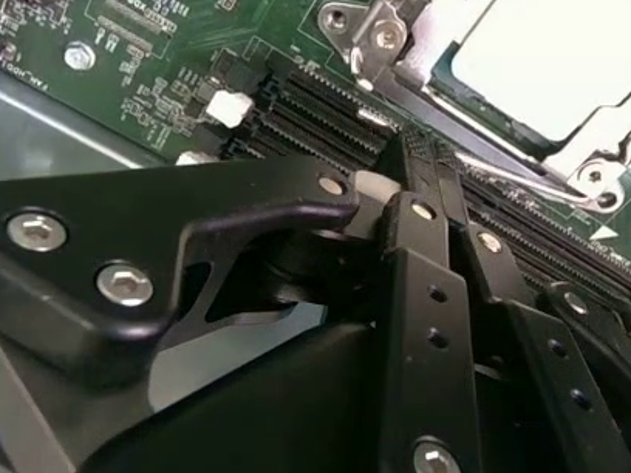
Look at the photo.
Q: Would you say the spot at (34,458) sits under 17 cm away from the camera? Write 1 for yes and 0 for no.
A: 1
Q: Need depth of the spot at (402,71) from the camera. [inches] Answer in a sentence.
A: In camera coordinates, the spot at (402,71) has a depth of 6.0 in.
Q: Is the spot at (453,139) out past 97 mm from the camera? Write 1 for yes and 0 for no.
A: 1
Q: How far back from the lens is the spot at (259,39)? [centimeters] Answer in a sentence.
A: The spot at (259,39) lies at roughly 15.8 cm from the camera.
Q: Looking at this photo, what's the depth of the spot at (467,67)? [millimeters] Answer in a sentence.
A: Seen from the camera, the spot at (467,67) lies at a depth of 148 mm.
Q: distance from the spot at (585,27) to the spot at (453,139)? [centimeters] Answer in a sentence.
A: Taking depth into account, the spot at (585,27) and the spot at (453,139) are 4.5 cm apart.
